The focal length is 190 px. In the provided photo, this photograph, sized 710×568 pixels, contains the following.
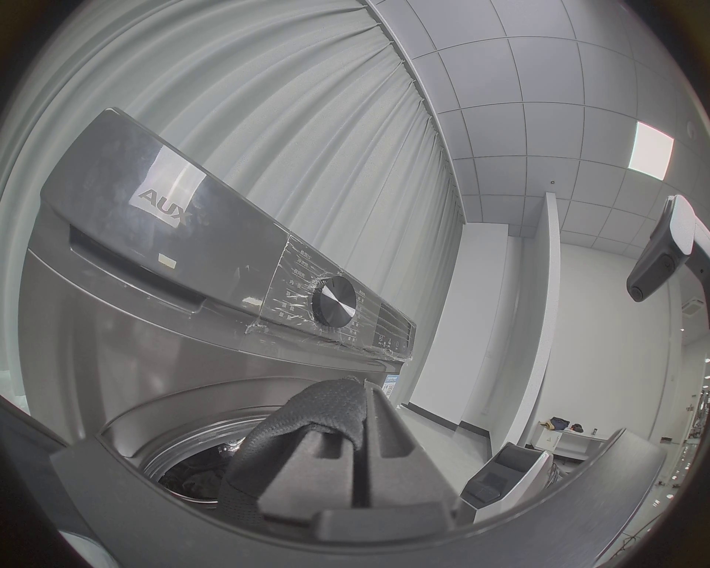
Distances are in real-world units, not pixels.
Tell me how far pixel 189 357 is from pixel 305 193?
2.534ft

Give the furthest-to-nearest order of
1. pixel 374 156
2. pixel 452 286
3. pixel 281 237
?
pixel 452 286, pixel 374 156, pixel 281 237

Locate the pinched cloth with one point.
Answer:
(310, 421)

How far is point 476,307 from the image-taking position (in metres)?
2.302

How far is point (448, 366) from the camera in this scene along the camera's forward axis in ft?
7.250

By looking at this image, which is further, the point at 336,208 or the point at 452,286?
the point at 452,286

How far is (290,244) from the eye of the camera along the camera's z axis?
0.185 metres

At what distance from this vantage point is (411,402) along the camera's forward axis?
2.242 meters

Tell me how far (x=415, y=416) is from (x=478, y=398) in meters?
0.858

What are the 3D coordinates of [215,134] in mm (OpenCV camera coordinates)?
(-472, -506, 454)

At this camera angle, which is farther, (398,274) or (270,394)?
(398,274)

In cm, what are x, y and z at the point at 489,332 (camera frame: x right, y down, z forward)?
(172.7, 62.5, 211.3)

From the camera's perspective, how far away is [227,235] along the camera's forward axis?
0.136 m

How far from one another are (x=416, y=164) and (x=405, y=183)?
30.9 centimetres

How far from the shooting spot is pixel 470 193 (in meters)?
2.282

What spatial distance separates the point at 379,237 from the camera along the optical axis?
116.3 cm

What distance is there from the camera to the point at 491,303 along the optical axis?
221.9 centimetres

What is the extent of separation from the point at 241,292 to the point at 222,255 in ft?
0.112
